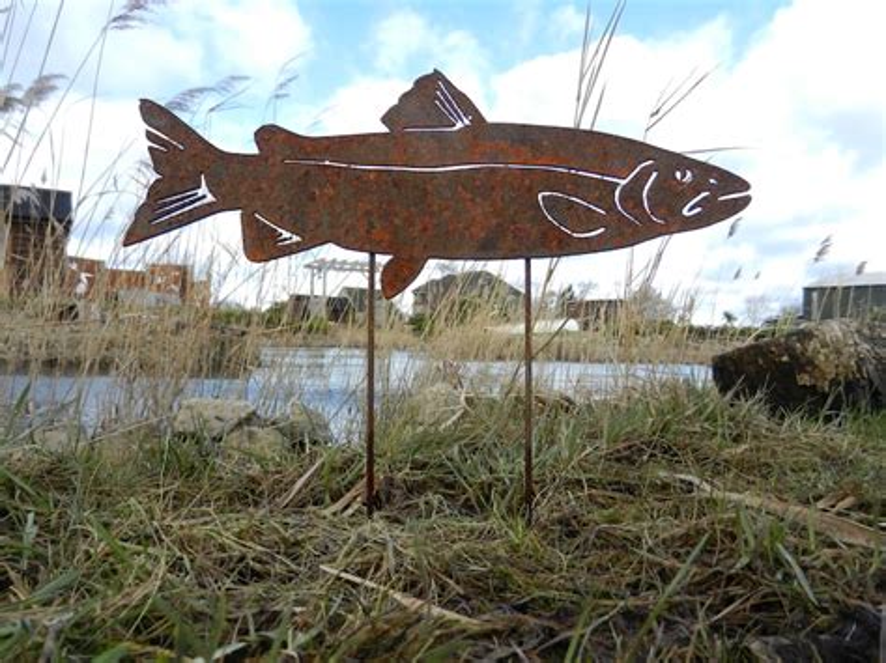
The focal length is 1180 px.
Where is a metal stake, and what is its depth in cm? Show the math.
Position in the image: (528, 393)
Edges: (528, 258), (528, 521)
Size in pixels = 521 - 258 = 263 px
Actual size ~ 26.0 cm
Distance = focal length * actual size / size in pixels = 1180 * 26.0 / 263 = 116.7 cm
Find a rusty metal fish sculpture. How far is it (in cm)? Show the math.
Position in the image: (432, 189)
Edges: (152, 183), (746, 195)
Size in pixels = sqrt((746 - 152)**2 + (195 - 183)**2) = 594 px
Actual size ~ 58.9 cm
Distance = focal length * actual size / size in pixels = 1180 * 58.9 / 594 = 117.0 cm
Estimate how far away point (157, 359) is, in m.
1.57
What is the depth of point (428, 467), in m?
1.30
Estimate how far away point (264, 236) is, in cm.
116.7
